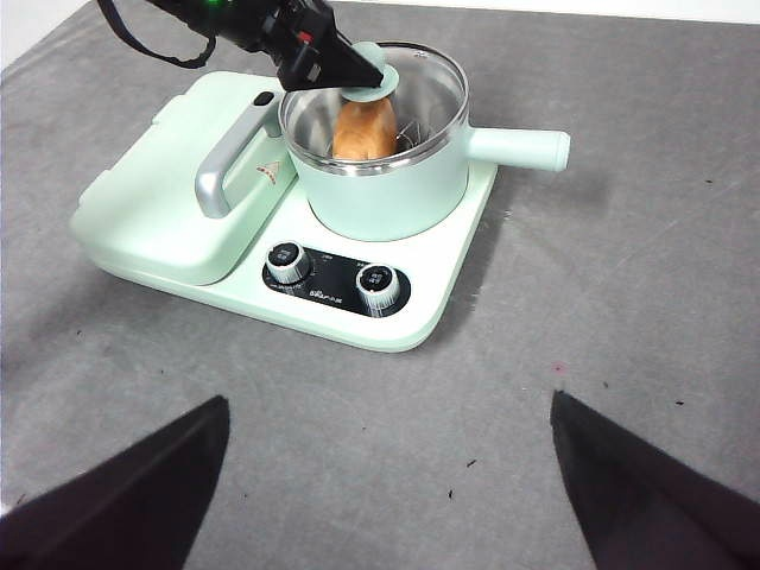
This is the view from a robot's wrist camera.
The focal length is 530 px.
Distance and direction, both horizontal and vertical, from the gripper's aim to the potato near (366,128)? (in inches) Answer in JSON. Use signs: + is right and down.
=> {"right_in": -0.7, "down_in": -1.3}
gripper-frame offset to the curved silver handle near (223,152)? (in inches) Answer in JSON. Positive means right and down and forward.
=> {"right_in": -5.6, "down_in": -0.4, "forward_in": 14.4}
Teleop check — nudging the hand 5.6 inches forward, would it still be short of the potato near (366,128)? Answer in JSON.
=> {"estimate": true}
